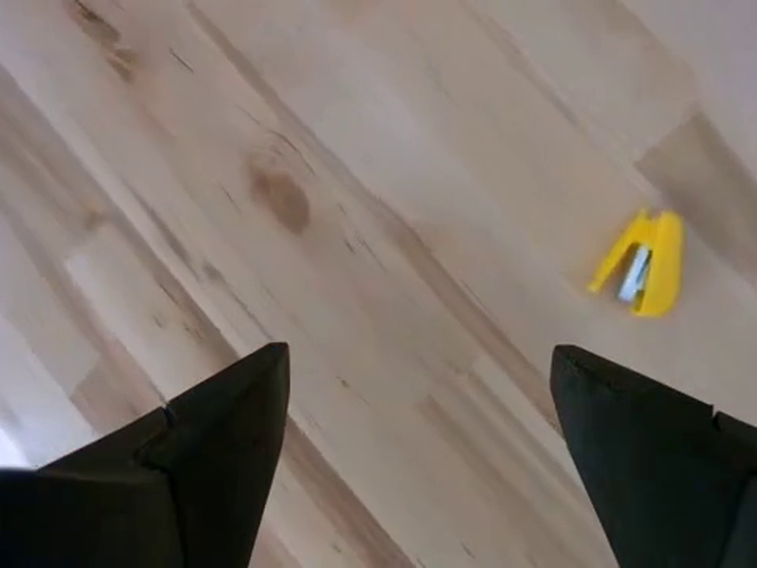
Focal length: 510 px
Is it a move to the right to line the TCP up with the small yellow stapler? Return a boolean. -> true
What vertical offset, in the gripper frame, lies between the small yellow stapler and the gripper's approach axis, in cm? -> up by 0.9
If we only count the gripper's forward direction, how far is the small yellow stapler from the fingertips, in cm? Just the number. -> 8.8
